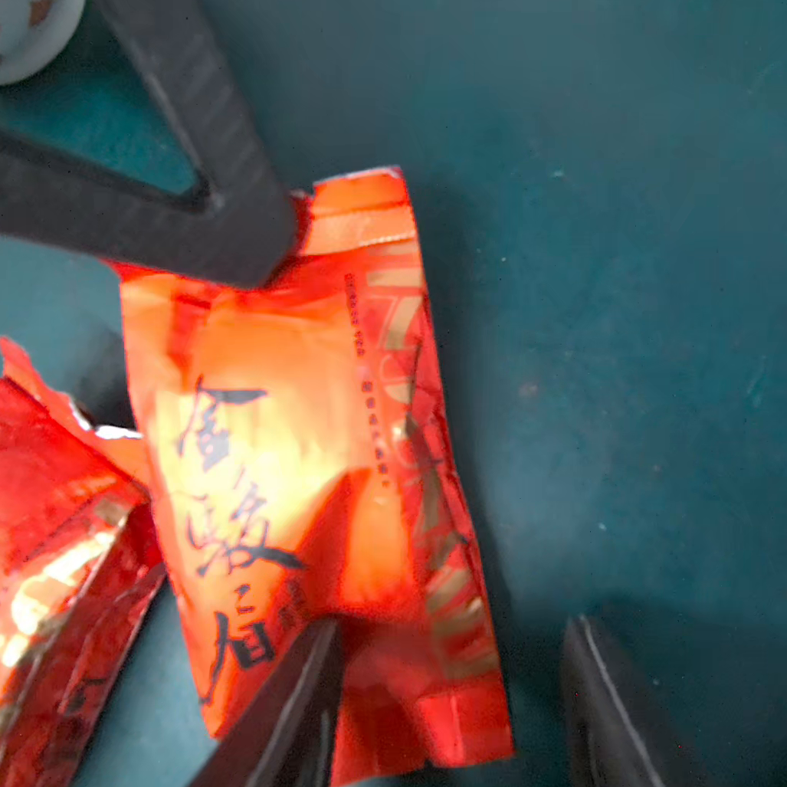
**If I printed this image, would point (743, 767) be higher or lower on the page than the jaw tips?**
lower

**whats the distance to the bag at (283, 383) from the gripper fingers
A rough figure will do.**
0.05 m

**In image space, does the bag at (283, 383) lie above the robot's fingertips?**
yes

